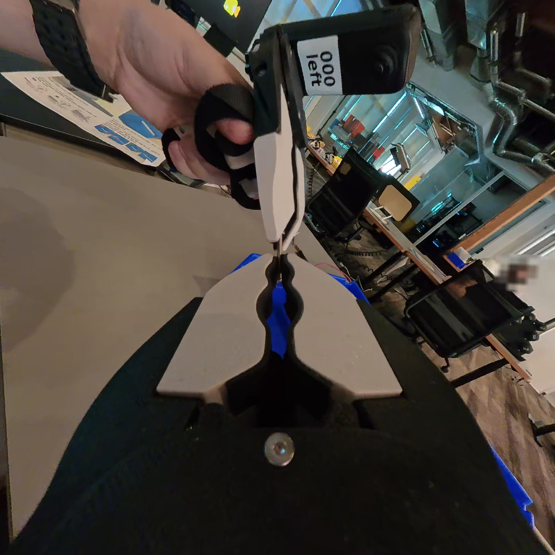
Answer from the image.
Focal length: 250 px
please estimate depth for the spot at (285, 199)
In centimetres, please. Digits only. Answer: 14.1
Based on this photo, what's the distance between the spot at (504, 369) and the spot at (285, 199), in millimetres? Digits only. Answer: 6278
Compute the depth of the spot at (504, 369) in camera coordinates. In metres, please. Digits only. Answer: 4.576
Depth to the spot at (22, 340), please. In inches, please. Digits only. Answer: 9.3
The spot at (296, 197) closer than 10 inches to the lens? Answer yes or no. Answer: Yes
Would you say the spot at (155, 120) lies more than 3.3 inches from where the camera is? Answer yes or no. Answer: Yes
